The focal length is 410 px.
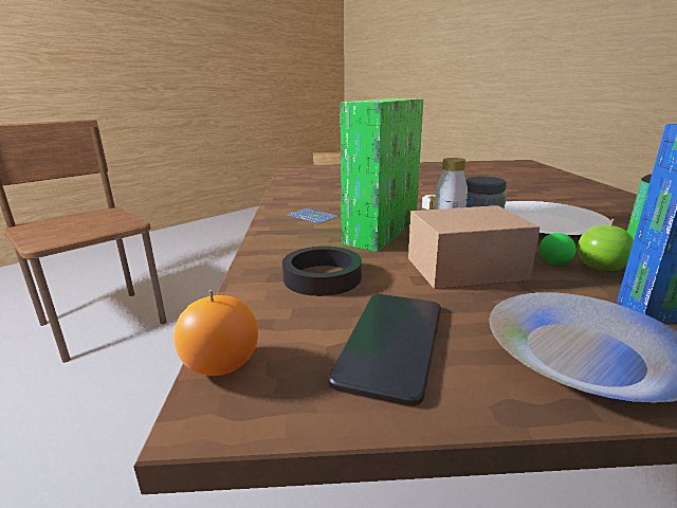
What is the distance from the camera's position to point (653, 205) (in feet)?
1.289

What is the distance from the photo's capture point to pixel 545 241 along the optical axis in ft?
1.744

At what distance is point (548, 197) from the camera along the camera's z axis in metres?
0.871

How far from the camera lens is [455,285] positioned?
1.589 feet

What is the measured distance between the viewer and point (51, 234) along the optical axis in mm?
1551

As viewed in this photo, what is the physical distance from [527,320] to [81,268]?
8.608ft

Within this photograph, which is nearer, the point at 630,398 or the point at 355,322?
the point at 630,398

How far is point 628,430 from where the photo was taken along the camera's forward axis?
0.281m

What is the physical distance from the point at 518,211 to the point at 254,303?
538mm

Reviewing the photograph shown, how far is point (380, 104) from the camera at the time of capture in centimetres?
51.9

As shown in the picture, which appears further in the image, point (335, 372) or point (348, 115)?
point (348, 115)

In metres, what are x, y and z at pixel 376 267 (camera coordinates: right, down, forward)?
(0.050, 0.018, 0.544)

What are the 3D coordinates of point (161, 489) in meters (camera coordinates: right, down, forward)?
(-0.118, 0.157, 0.271)

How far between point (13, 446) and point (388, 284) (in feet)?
4.402

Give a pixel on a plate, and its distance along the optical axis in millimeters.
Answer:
(556, 217), 724 millimeters

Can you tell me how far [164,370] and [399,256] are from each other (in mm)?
1259

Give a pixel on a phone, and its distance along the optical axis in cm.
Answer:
(389, 350), 35.6 cm

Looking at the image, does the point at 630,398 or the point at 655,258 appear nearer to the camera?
the point at 630,398

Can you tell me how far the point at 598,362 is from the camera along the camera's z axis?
344 millimetres

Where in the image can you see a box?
[472,246]
